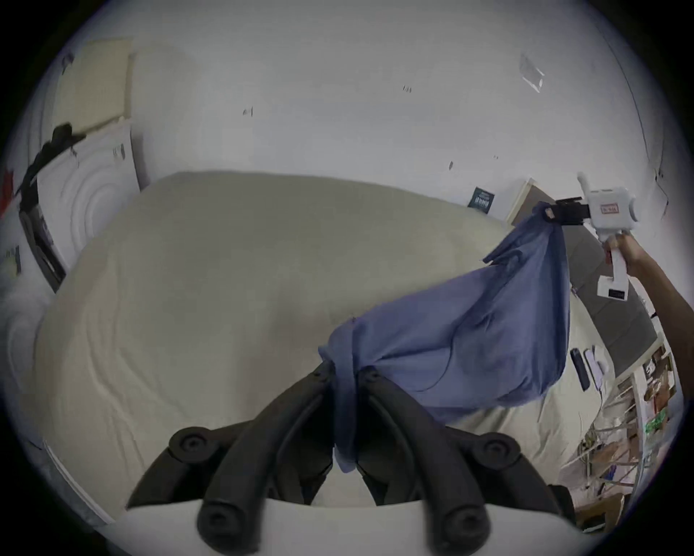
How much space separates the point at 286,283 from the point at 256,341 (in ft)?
0.396

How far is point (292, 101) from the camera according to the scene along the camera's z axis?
59.9cm

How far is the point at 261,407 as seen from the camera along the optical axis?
21.2 cm

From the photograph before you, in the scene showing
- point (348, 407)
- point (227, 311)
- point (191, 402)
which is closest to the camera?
point (348, 407)

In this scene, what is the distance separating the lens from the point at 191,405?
0.607 feet

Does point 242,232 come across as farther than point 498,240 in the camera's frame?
No

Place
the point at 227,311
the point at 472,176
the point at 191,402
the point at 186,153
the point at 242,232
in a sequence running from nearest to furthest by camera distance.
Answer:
the point at 191,402, the point at 227,311, the point at 242,232, the point at 186,153, the point at 472,176

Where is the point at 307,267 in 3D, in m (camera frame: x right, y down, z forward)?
(-0.079, -0.023, 0.397)

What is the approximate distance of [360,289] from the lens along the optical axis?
1.256 ft

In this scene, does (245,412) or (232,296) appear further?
(232,296)

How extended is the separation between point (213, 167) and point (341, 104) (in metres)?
0.633

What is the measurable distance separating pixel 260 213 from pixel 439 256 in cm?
50.2

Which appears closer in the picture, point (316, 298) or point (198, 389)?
point (198, 389)

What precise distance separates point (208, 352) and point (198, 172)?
0.907m

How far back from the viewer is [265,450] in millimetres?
44

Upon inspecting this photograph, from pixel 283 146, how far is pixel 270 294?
2.389 ft

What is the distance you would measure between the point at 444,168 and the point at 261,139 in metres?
0.877

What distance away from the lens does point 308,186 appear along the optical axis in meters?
0.704

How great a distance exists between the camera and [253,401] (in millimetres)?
215

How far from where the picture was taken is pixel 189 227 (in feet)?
1.365

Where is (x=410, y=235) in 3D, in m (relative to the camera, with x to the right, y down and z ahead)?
(0.184, -0.126, 0.570)

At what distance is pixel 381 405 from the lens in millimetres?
69

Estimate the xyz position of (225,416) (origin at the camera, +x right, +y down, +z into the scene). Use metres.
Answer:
(-0.154, 0.175, 0.191)
